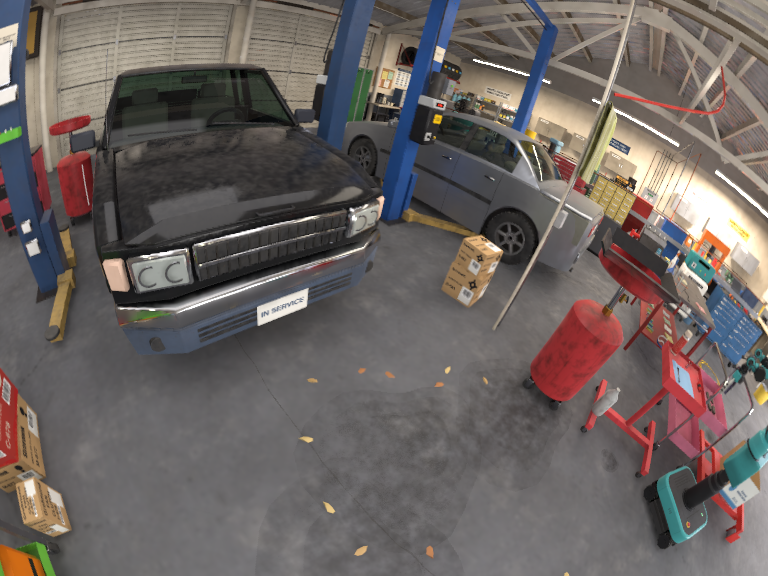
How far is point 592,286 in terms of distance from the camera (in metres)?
3.734

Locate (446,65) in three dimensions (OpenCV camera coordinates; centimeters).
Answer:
(193.1, -687.3, 791.9)

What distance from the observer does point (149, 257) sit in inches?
37.55

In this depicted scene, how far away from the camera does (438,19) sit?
223.9cm

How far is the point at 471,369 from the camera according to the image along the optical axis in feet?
6.872

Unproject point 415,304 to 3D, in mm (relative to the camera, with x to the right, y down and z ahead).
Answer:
(254, 133, 2527)

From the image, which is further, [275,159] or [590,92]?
[590,92]

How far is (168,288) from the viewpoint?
108.6 cm

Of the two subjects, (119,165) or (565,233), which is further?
(565,233)

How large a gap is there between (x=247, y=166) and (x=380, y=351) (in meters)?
1.390

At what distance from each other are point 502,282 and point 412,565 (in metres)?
2.733

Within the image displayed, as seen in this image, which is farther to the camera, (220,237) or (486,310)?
(486,310)

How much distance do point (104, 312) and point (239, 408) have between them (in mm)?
1319

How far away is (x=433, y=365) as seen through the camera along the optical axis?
2.053 meters

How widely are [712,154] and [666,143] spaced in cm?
148.8

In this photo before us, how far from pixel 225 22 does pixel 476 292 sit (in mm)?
6657

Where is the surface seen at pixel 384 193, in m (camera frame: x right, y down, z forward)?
(0.006, -1.080, 3.491)

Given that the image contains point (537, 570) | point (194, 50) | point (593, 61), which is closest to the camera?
point (537, 570)

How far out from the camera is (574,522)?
124.0 cm

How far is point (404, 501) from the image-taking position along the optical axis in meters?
1.289

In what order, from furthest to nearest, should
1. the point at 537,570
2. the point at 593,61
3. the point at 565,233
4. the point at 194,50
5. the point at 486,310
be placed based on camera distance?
the point at 593,61 > the point at 194,50 > the point at 565,233 > the point at 486,310 > the point at 537,570

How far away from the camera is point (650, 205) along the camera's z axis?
165.07 inches

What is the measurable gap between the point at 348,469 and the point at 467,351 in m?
1.242
